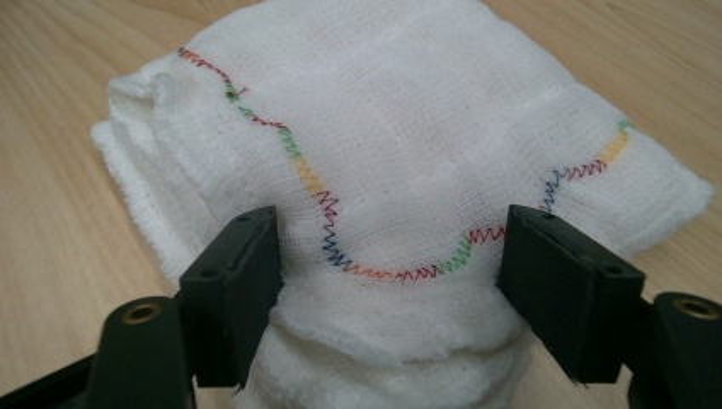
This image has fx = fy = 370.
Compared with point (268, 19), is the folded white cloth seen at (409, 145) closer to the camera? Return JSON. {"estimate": true}
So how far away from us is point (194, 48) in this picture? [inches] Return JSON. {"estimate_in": 4.6}
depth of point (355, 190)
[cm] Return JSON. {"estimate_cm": 9.4}
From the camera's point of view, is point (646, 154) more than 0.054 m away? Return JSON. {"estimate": true}
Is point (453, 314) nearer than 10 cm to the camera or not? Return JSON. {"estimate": true}
